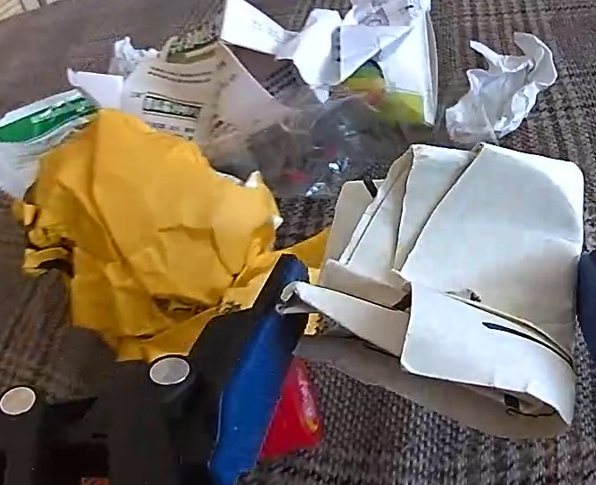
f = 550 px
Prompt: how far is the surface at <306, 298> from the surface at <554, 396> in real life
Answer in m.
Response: 0.049m

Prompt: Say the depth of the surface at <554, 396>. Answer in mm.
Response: 90mm

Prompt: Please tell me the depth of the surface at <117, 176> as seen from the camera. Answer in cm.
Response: 18.5cm

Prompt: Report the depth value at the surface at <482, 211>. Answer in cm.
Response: 10.7cm

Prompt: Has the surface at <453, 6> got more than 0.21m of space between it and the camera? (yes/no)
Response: yes

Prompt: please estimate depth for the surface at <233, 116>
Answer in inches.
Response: 8.4in

